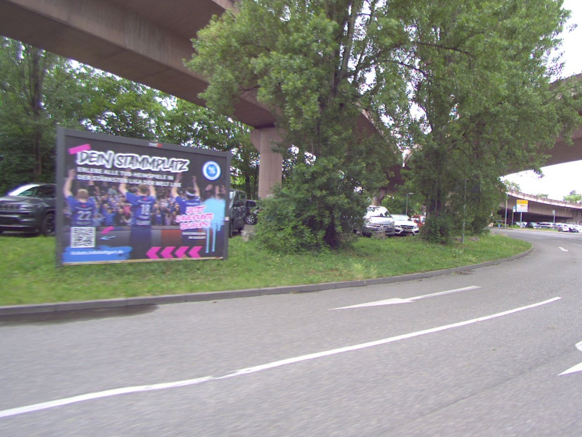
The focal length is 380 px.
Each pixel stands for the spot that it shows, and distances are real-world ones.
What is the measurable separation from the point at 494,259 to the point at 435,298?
9.68 metres

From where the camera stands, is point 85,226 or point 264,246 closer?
point 85,226

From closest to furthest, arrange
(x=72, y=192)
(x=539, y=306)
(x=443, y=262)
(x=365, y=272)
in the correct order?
(x=539, y=306), (x=72, y=192), (x=365, y=272), (x=443, y=262)

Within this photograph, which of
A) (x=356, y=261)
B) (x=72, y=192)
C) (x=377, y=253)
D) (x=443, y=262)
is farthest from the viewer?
(x=377, y=253)

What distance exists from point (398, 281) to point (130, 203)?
6804 millimetres

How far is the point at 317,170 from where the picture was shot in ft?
36.6

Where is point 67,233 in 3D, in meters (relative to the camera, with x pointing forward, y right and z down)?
(8.33, -4.62, 0.31)

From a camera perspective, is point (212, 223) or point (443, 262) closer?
point (212, 223)

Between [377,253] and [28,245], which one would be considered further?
[377,253]

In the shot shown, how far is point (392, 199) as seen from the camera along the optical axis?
51189 millimetres

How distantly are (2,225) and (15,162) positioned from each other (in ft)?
63.6

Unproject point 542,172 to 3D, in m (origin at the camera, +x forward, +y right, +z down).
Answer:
(24.08, 16.47, -2.93)

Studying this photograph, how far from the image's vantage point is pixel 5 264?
28.0ft

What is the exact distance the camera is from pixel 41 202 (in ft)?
39.9

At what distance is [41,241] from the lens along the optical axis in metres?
10.7

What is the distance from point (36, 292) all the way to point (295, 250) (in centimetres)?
685

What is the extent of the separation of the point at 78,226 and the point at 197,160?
9.89 ft

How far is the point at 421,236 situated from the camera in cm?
1930

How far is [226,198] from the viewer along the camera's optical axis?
10227 millimetres

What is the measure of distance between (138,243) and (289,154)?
6.10 meters

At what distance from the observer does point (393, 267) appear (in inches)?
437

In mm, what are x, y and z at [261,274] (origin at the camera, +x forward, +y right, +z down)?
(9064, -694, 1269)

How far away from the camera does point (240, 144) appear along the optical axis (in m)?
44.0
